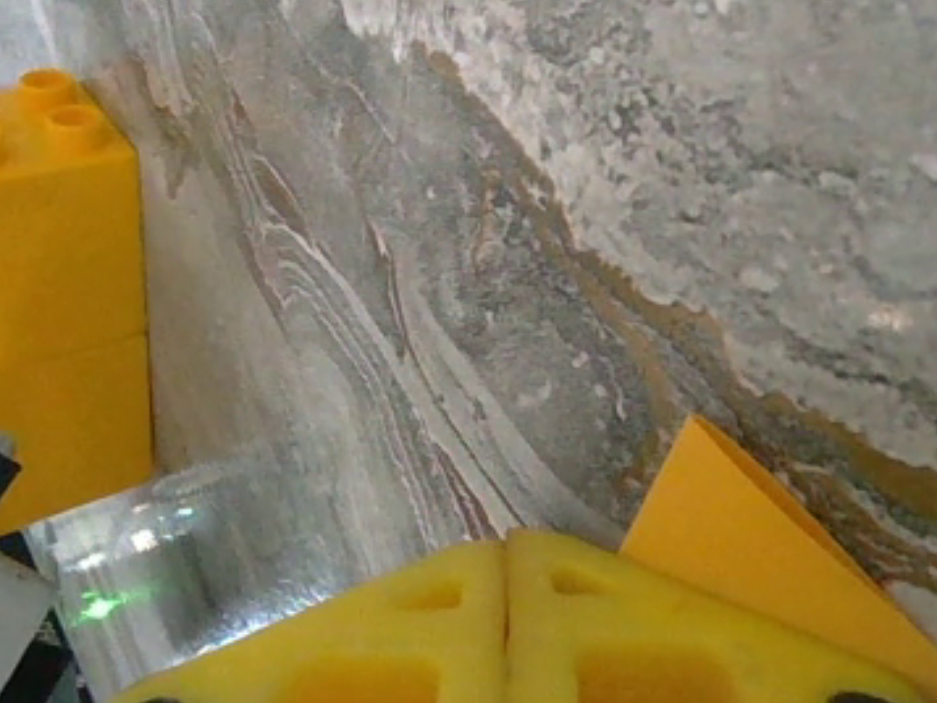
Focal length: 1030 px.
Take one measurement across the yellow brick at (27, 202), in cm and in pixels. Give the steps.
Physical size ~ 4.7 cm
Opposite edges: (7, 91), (54, 351)
Size in the image = sqrt((54 - 7)**2 + (351 - 91)**2) = 264 px
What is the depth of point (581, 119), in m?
0.08
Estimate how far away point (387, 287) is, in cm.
11.1
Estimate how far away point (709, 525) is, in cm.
7.5
